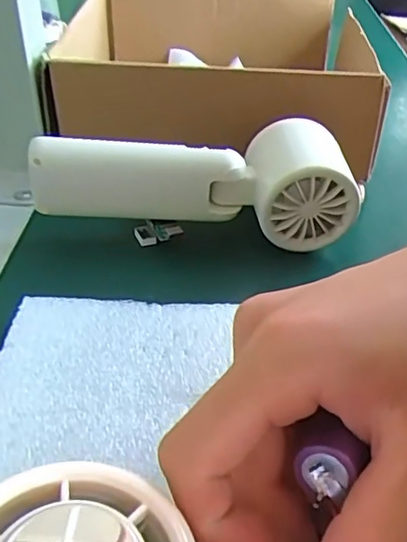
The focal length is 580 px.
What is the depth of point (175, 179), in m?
0.288
